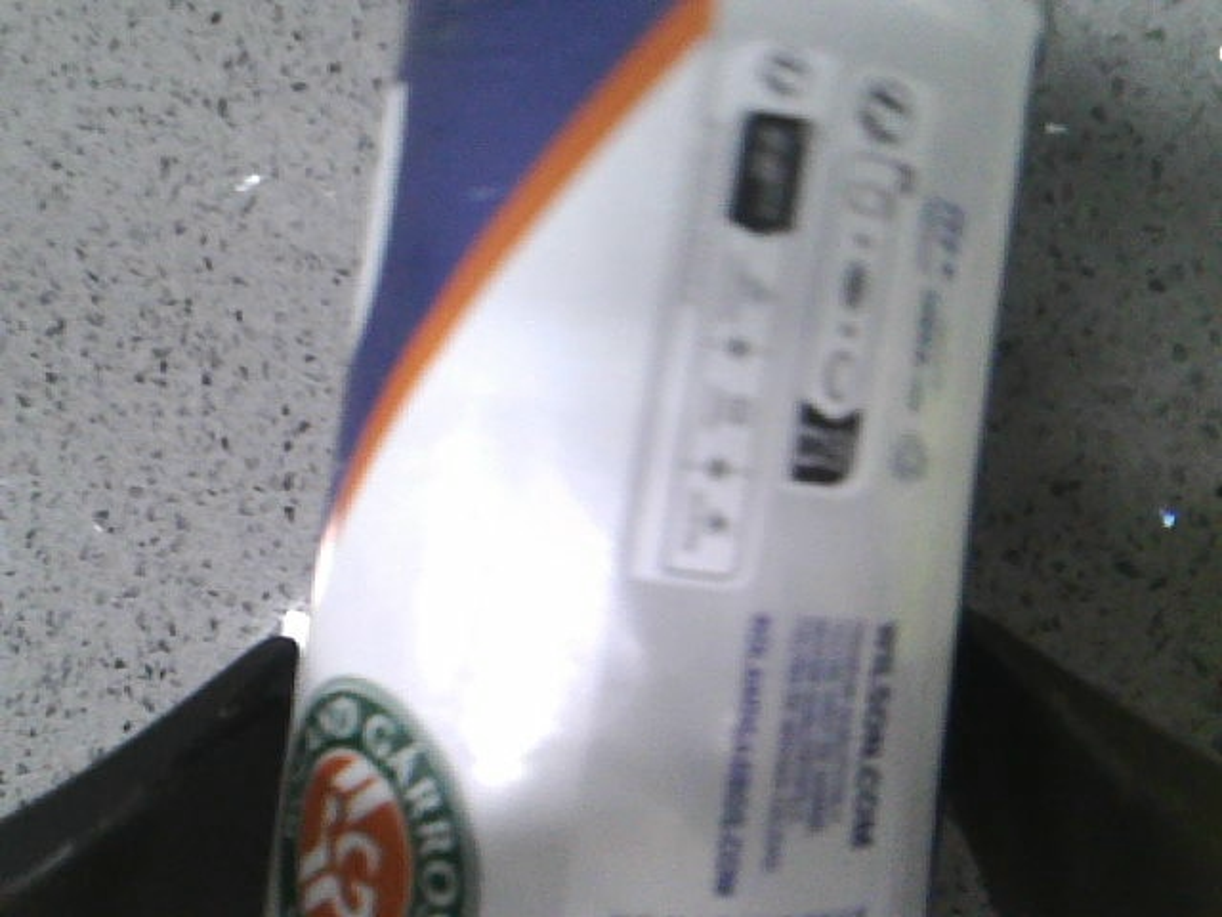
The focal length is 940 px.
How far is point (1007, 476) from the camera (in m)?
0.141
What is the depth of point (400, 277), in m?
0.081
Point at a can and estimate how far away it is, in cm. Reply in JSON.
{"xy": [671, 476], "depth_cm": 7.5}
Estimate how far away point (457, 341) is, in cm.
7.7
